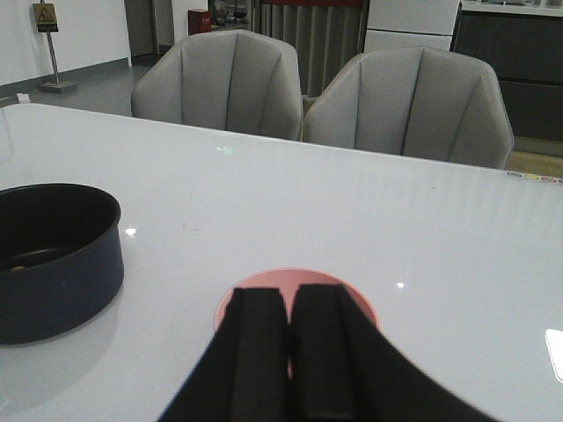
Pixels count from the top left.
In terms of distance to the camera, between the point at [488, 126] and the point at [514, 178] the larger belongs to the point at [488, 126].
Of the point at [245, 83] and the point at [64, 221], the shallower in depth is the point at [64, 221].
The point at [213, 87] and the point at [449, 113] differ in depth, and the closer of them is the point at [449, 113].
